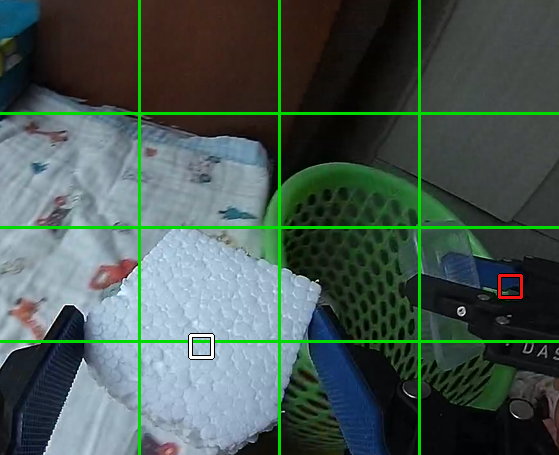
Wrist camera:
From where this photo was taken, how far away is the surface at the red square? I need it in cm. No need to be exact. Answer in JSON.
{"result_cm": 23}

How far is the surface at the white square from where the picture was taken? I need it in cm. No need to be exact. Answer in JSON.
{"result_cm": 11}

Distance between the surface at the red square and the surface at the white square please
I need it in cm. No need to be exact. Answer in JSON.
{"result_cm": 22}

